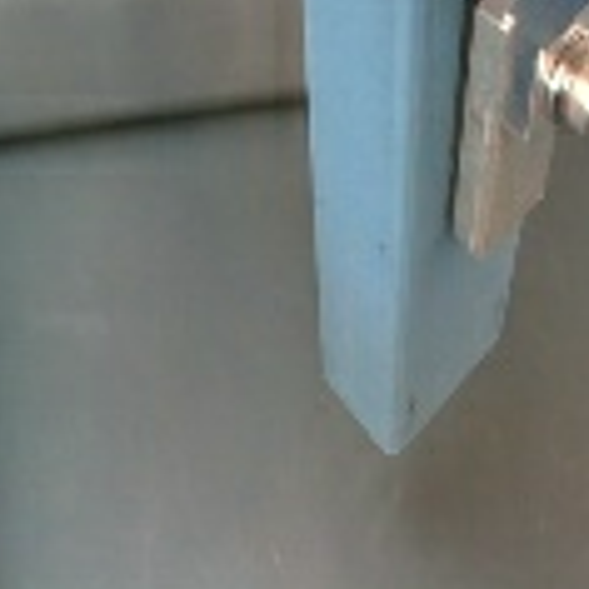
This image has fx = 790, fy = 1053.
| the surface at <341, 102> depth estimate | 14 cm |
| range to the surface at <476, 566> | 23 cm |
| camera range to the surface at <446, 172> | 14 cm |
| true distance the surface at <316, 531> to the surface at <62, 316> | 11 cm |
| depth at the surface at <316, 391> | 26 cm |
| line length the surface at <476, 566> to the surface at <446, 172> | 12 cm |
